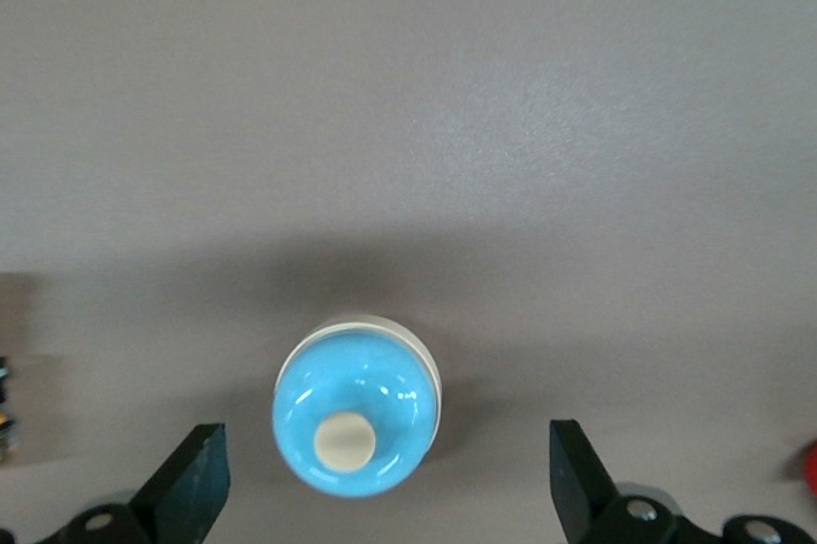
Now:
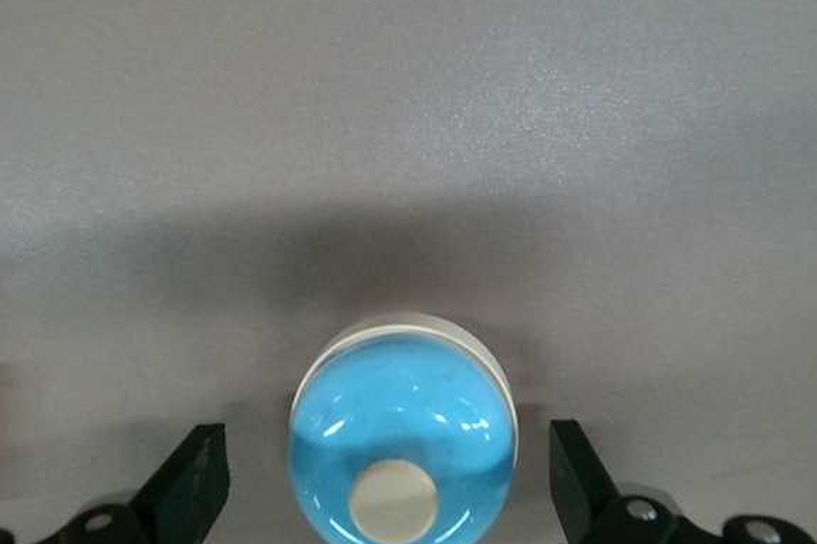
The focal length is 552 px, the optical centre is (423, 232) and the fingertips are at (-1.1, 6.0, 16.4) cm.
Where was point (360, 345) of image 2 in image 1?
[324, 337]
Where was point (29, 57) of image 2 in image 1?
[83, 128]
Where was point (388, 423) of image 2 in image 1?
[344, 390]
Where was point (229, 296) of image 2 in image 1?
[229, 303]
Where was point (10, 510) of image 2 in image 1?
[60, 470]
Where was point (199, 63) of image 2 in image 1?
[210, 132]
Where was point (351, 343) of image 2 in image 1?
[319, 335]
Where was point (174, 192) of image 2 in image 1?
[189, 226]
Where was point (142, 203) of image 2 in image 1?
[166, 235]
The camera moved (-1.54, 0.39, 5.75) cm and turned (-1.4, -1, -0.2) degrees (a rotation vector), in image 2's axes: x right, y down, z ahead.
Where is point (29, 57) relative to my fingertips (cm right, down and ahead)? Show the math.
Match in image 1: (83, 128)
Lens distortion: small
Corrected for the turn = (83, 128) rotated by (1.4, 1, 0.2) degrees = (95, 114)
Parallax in x = 95 - 29 = 66 px
Pixels from centre = 95 - 423 = -328 px
Depth = (focal length × move right - pixels from centre × move ahead) / parallax = (552 × (-1.54) - (-328) × 5.75) / 66 = (-850.08 - (-1886)) / 66 = 1035.92 / 66 = 15.7 cm
Right of the camera ≈ -11.3 cm
Down from the camera ≈ -5.1 cm
From the fingertips = (right, down, depth) - fingertips = (-11.3, -5.1, 15.7) - (-1.1, 6.0, 16.4) = (-10.2, -11.1, -0.7) cm
Between the fingers? no
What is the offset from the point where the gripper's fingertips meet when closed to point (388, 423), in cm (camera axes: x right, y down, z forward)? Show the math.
Match in image 1: (344, 390)
Lens distortion: small
Corrected for the turn = (344, 390) rotated by (1.4, 1, 0.2) degrees = (354, 375)
Parallax in y = 375 - 423 = -48 px
Pixels from centre = 375 - 232 = 143 px
Depth = (focal length × move down - pixels from centre × move ahead) / parallax = (552 × 0.39 - 143 × 5.75) / (-48) = (215.28 - 822.25) / (-48) = -606.97 / (-48) = 12.6 cm
Right of the camera = (x - centre x) × depth / focal length = (388 - 423) × 12.6 / 552 = -0.8 cm
Down from the camera = (y - centre y) × depth / focal length = (423 - 232) × 12.6 / 552 = 4.4 cm
From the fingertips = (right, down, depth) - fingertips = (-0.8, 4.4, 12.6) - (-1.1, 6.0, 16.4) = (0.3, -1.6, -3.8) cm
Between the fingers? no
